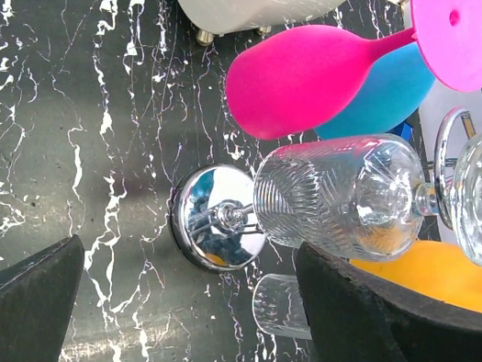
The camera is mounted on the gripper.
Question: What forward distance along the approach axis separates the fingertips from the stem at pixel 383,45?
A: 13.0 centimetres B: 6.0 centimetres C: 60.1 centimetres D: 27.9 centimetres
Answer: A

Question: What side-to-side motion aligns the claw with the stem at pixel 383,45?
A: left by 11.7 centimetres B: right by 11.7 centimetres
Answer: B

